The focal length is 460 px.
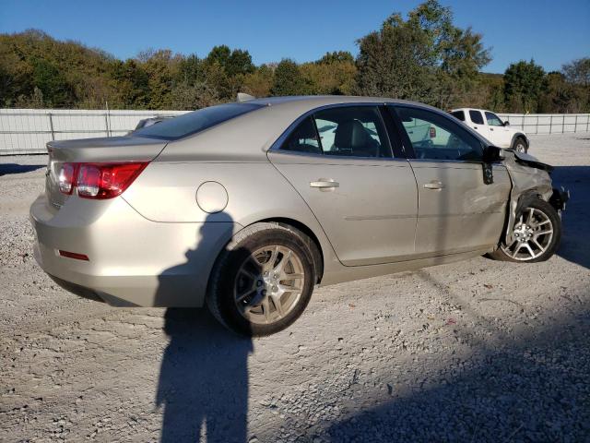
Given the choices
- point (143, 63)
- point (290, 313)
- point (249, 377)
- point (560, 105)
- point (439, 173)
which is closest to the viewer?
point (249, 377)

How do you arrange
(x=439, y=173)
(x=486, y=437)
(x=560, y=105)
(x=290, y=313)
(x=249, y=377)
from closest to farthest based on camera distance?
(x=486, y=437) → (x=249, y=377) → (x=290, y=313) → (x=439, y=173) → (x=560, y=105)

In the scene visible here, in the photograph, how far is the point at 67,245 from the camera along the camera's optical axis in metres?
2.66

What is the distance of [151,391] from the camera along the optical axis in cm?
252

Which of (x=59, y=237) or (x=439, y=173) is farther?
(x=439, y=173)

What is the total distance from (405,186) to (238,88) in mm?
41772

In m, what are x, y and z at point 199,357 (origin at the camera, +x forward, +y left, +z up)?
(2.87, 0.59, -0.85)

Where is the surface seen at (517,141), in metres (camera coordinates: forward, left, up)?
(18.06, -8.73, 3.13)

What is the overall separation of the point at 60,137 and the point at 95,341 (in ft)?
68.6

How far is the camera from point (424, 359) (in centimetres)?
282

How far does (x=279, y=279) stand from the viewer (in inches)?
122

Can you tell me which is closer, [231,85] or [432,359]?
[432,359]

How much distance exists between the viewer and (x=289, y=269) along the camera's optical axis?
317 centimetres

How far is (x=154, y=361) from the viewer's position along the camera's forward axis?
283 cm

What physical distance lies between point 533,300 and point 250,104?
2.72 m

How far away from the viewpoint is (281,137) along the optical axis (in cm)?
314

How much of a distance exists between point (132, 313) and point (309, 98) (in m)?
2.13

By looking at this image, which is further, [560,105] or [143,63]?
[560,105]

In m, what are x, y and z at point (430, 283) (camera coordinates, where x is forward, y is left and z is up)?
(4.09, -1.21, -0.55)

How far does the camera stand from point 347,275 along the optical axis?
3.45 m

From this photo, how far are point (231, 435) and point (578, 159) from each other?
1643 cm

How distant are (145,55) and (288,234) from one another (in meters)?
46.4

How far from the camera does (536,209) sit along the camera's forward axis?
448 cm
